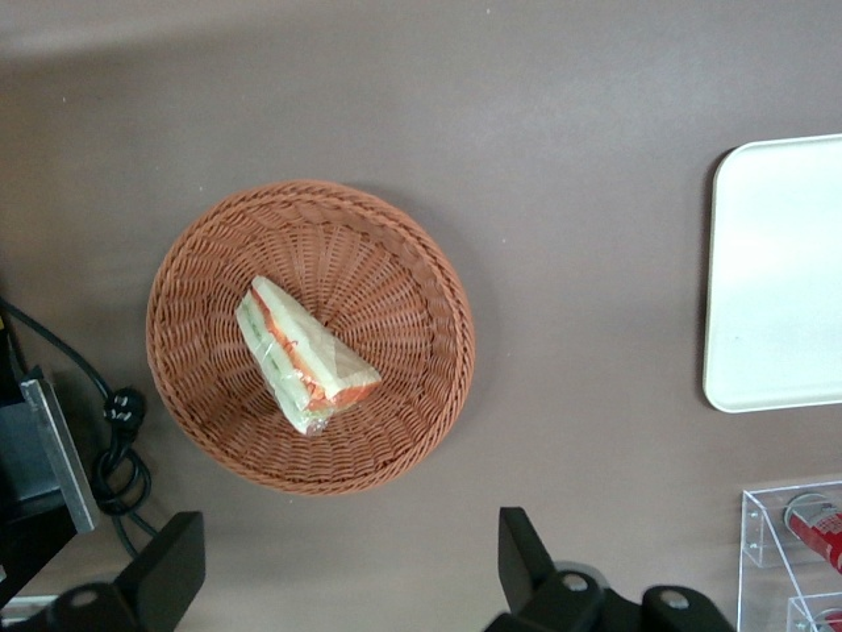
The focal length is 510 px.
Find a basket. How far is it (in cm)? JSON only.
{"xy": [382, 283], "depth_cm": 48.5}
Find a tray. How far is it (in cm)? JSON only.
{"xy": [774, 277], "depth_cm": 49.7}
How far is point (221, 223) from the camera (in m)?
0.43
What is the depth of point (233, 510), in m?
0.56
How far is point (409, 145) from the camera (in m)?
0.46
